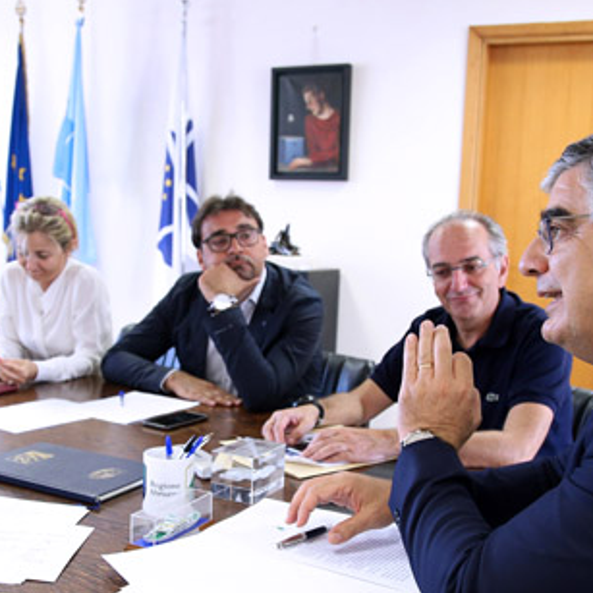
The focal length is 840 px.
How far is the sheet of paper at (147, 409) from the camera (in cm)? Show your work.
Edges: (92, 418), (186, 400)
Real span across the line of sight ≈ 25.7 cm
Apparent span = √((186 - 92)² + (418 - 400)²) = 96 px
Depth = focal length · real span / apparent span = 840 · 25.7 / 96 = 224.9 cm
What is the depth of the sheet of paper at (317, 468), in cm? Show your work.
Edges: (286, 450), (373, 465)
Real span across the line of sight ≈ 18.2 cm
Apparent span = √((373 - 286)² + (465 - 450)²) = 88 px
Depth = focal length · real span / apparent span = 840 · 18.2 / 88 = 173.7 cm
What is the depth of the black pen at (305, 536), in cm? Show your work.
Edges: (276, 545), (328, 529)
Real span across the line of sight ≈ 8.2 cm
Apparent span = √((328 - 276)² + (545 - 529)²) = 54 px
Depth = focal length · real span / apparent span = 840 · 8.2 / 54 = 127.6 cm
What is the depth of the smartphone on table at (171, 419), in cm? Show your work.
Edges: (144, 427), (204, 413)
Real span across the line of sight ≈ 15.3 cm
Apparent span = √((204 - 144)² + (427 - 413)²) = 62 px
Depth = focal length · real span / apparent span = 840 · 15.3 / 62 = 207.3 cm
